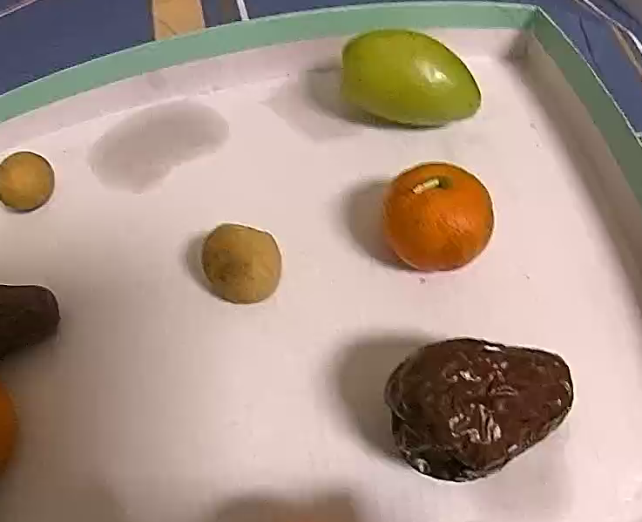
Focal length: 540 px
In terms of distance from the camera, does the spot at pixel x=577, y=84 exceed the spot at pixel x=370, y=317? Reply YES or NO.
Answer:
YES
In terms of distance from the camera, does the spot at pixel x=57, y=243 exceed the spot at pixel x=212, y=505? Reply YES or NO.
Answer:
YES
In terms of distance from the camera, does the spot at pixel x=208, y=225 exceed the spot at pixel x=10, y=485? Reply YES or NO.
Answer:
YES
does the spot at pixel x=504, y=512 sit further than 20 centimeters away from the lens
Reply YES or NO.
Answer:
NO
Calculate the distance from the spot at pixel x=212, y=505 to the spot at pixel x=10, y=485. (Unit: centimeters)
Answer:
7.2 centimeters
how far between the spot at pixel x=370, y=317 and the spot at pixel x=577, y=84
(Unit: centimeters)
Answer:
13.7 centimeters
